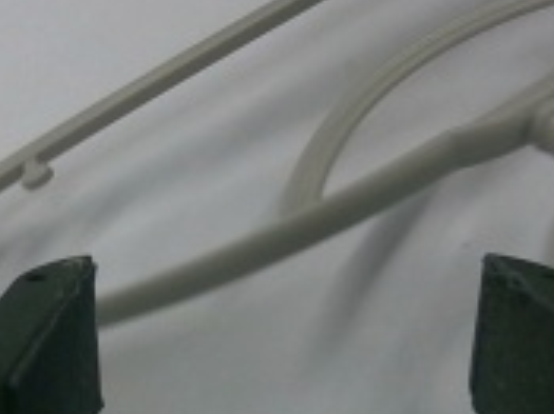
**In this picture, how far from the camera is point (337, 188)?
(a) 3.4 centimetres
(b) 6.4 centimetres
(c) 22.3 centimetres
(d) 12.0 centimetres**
c

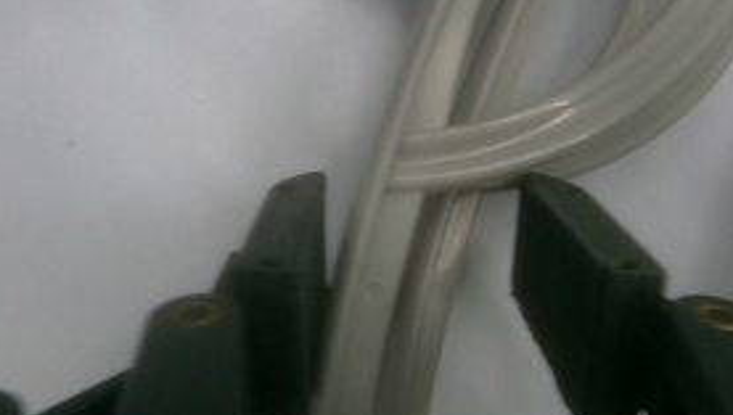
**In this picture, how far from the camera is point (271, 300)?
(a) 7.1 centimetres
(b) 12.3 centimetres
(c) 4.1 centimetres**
a

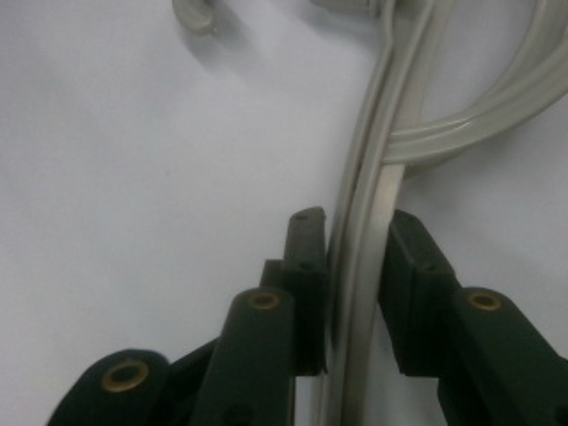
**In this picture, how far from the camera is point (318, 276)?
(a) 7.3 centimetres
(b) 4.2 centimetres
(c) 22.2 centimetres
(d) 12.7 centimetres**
a

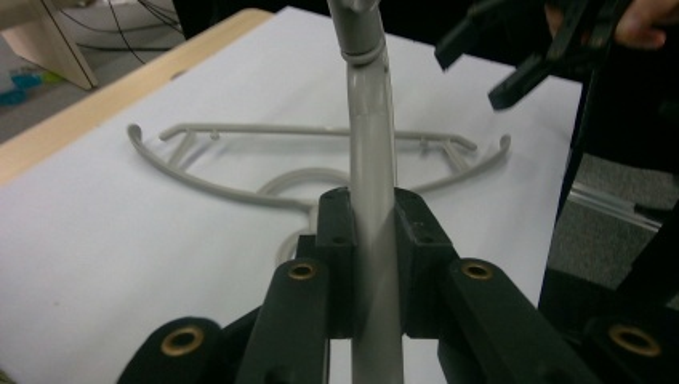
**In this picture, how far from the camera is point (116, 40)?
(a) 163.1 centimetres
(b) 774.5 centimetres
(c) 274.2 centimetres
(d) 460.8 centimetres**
a

